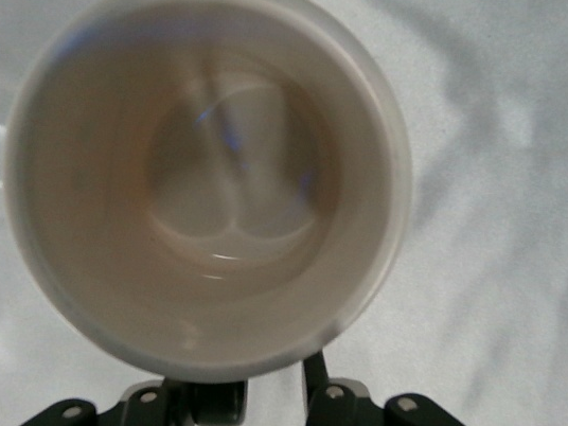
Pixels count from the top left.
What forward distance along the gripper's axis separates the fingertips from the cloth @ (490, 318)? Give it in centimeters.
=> 3.4cm forward.
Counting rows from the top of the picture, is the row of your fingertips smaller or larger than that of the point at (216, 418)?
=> The row number is smaller for the fingertips.
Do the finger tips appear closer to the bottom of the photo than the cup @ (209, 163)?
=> Yes.
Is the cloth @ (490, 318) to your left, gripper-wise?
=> no
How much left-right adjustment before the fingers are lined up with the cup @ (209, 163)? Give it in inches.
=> Around 0.7in to the left.
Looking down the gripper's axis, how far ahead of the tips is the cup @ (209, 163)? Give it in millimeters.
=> Approximately 17mm.
